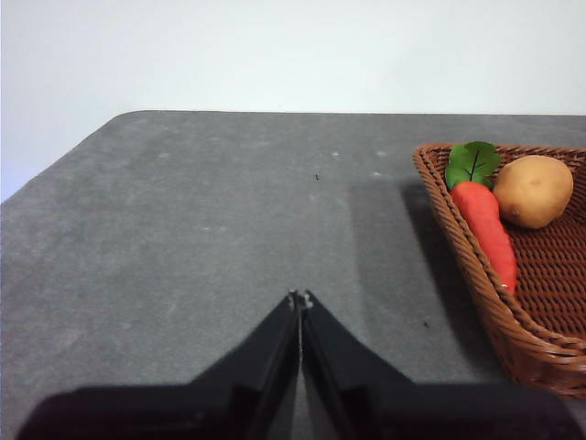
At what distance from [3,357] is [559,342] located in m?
0.323

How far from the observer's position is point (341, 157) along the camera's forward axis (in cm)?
56.6

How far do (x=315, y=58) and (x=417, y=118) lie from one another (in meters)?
0.202

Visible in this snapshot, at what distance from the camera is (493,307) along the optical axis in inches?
8.93

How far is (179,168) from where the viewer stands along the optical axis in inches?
20.71

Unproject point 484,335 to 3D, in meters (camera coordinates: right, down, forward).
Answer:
(0.129, 0.080, 0.291)

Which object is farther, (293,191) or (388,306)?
(293,191)

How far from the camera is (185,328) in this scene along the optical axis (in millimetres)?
291

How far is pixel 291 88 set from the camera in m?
0.713

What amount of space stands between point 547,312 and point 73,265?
0.369 meters

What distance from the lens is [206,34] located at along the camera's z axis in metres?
0.667

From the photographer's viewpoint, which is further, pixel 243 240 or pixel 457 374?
pixel 243 240

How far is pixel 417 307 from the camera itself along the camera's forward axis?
31.4 centimetres

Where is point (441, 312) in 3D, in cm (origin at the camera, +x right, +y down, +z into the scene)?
(10.5, 6.8, 31.0)

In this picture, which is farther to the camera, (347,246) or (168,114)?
(168,114)

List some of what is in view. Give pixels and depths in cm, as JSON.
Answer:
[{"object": "yellow-orange potato", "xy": [531, 191], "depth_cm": 35.8}, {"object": "wicker basket", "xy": [540, 330], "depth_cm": 20.6}]

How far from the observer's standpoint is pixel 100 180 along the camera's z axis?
490 millimetres

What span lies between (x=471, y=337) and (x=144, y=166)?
1.386 ft
